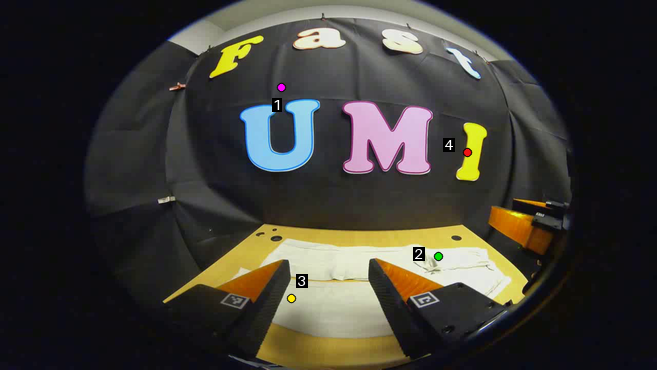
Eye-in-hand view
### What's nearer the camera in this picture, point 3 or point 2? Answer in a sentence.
I'd say point 3.

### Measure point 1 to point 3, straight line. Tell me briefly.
Best guess: 80.9 centimeters.

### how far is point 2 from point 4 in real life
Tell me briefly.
~51.6 centimeters

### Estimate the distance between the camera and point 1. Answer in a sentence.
It's about 51.0 centimeters away.

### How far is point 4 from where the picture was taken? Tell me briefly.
About 51.8 centimeters.

